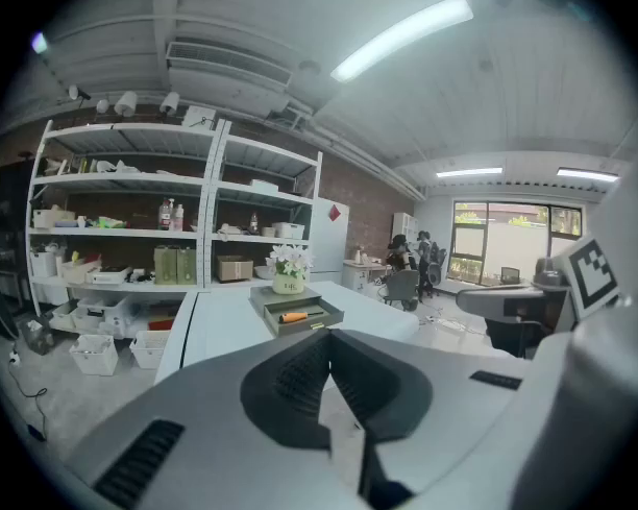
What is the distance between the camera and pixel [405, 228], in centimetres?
Approx. 348.5 centimetres.
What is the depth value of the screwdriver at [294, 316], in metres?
Approx. 0.477 metres.
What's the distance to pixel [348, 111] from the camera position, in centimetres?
Approx. 174.3 centimetres.
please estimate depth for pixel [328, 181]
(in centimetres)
Approx. 244.6 centimetres.
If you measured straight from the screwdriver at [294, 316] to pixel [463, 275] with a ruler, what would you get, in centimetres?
Approx. 490.8 centimetres.
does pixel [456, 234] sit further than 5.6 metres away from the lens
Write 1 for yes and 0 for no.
0
